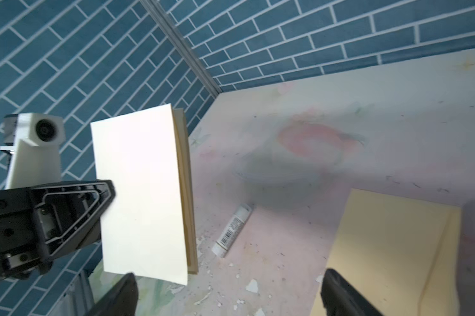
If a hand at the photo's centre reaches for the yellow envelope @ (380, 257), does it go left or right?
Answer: right
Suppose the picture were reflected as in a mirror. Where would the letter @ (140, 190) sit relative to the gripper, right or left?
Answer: right
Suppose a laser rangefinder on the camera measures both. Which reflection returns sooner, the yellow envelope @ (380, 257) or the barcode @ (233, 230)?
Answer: the yellow envelope
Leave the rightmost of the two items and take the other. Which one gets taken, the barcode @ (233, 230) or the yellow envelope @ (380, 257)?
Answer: the barcode
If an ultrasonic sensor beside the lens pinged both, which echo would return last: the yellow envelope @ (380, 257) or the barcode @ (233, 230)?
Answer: the barcode
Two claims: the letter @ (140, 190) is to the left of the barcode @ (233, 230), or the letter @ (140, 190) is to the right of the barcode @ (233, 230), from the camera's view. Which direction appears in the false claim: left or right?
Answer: right
